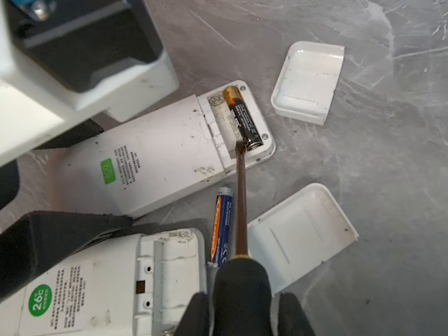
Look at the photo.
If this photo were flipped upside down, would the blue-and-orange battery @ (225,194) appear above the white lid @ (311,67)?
yes
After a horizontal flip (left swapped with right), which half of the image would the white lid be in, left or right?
left
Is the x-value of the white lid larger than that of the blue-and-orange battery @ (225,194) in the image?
yes
